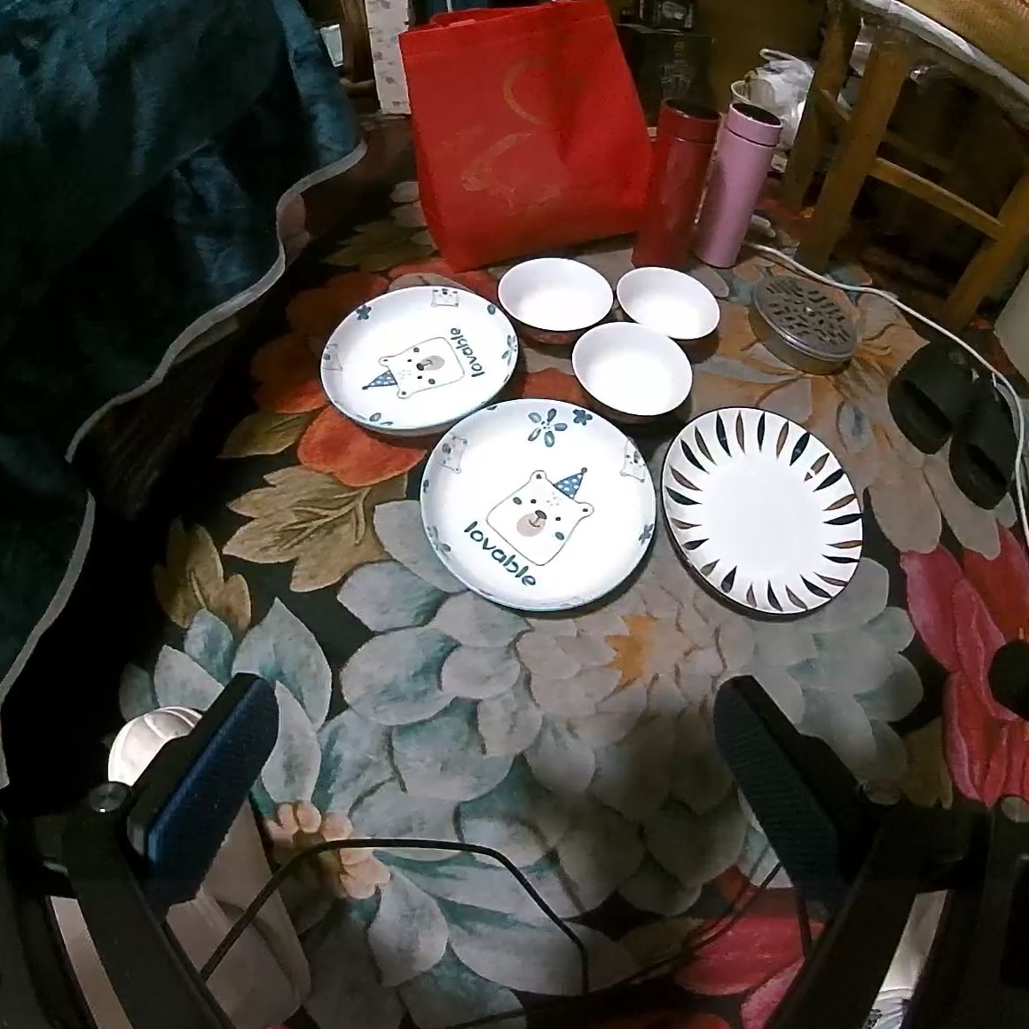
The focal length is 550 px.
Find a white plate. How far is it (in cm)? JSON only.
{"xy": [535, 494], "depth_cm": 45.6}
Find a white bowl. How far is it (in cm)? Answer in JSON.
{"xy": [633, 370], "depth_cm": 49.4}
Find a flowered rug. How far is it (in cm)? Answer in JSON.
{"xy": [436, 710], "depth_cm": 38.6}
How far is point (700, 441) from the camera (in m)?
0.470
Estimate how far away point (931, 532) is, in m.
0.446
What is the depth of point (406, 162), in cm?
72.7
